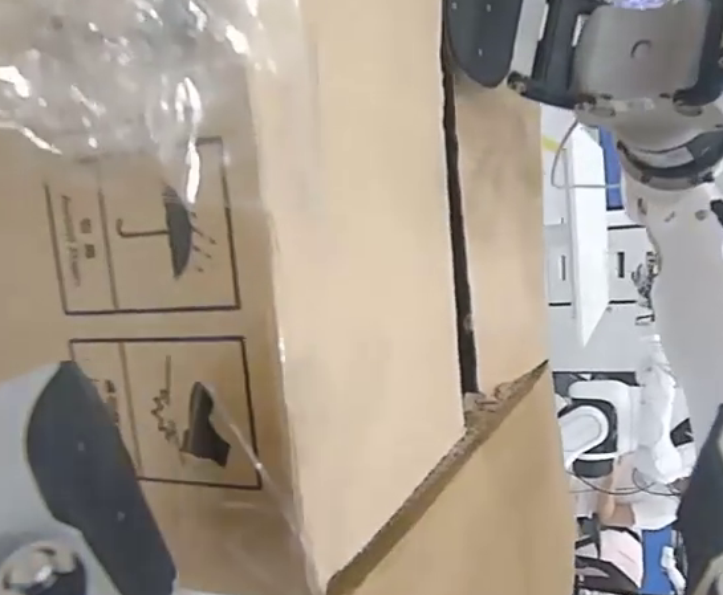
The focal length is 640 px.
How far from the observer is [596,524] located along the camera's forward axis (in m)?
2.598

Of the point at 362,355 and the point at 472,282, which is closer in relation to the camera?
the point at 362,355

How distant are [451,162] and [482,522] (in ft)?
0.520

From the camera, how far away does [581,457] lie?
204.7 centimetres

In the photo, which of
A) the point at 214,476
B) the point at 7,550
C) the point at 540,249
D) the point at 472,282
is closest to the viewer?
the point at 7,550

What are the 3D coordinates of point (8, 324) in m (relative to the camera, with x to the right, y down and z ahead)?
(-0.087, 0.007, 0.161)

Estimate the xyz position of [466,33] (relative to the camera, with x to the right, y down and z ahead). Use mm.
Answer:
(43, -106, 268)

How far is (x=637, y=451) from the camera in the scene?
186.2cm

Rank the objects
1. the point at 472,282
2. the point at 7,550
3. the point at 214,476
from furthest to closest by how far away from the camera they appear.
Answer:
the point at 472,282
the point at 214,476
the point at 7,550

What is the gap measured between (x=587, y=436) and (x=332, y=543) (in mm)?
2027

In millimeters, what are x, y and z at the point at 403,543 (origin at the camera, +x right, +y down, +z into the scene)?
(12, 71, 174)

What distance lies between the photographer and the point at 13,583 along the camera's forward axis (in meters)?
0.076

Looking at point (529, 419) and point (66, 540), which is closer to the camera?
point (66, 540)

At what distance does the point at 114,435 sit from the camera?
109mm

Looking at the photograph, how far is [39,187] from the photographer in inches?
5.90

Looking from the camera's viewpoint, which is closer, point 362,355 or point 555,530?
point 362,355

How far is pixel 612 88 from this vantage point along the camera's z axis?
0.281 metres

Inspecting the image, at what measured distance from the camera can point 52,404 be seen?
9.9cm

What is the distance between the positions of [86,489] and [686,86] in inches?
10.38

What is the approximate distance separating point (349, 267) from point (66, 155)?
0.066 metres

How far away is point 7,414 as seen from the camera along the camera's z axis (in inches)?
3.71

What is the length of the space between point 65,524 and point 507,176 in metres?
0.301

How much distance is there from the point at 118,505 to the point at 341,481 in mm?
58
